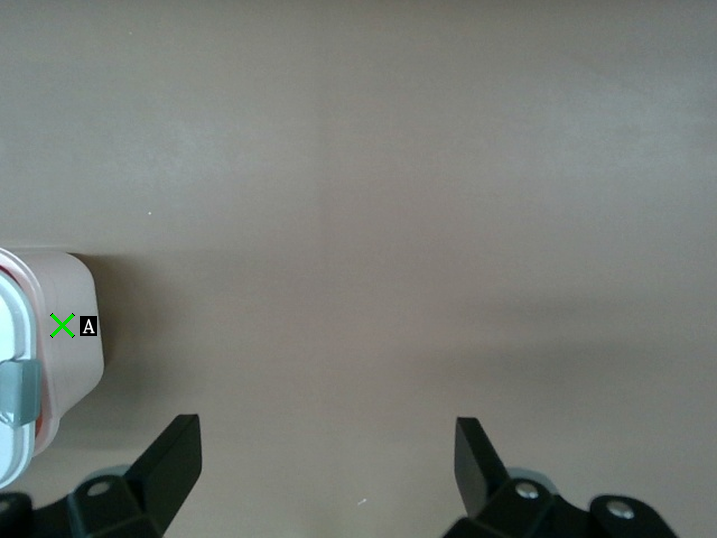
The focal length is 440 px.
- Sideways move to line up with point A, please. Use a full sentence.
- For the fingers to line up with point A, the hand should shift 31.6 centimetres to the left.
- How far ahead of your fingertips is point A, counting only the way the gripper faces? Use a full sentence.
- The forward offset of point A from the gripper's fingertips along the gripper's axis is 31.0 centimetres.
